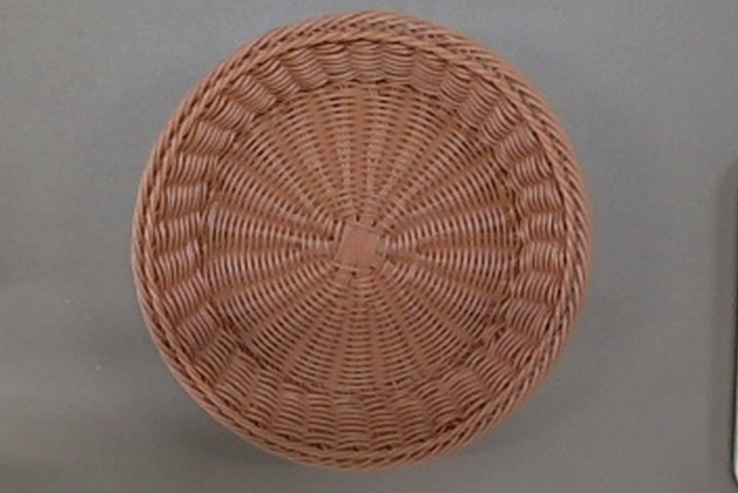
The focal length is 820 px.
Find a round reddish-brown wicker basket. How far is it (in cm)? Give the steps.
Pixel: (365, 233)
Edges: (133, 240), (588, 240)
Span in pixels = 588 − 133 = 455 px
Real span ≈ 29.1 cm
Depth = focal length × real span / span in pixels = 820 × 29.1 / 455 = 52.4 cm
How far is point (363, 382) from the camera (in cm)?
58.6
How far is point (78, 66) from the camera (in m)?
0.554
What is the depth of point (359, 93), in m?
0.540
